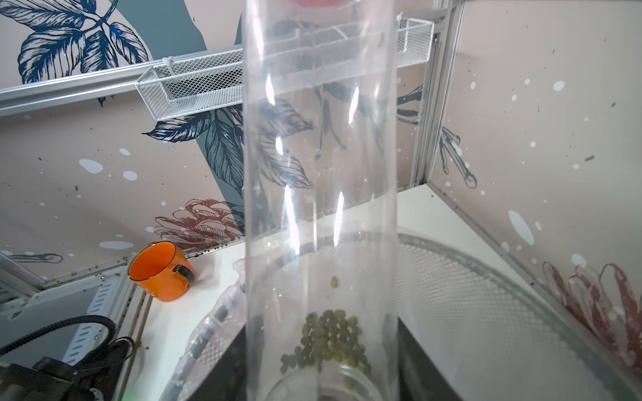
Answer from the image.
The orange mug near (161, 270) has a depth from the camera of 42.1 cm.
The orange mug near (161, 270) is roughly 11.8 cm across.
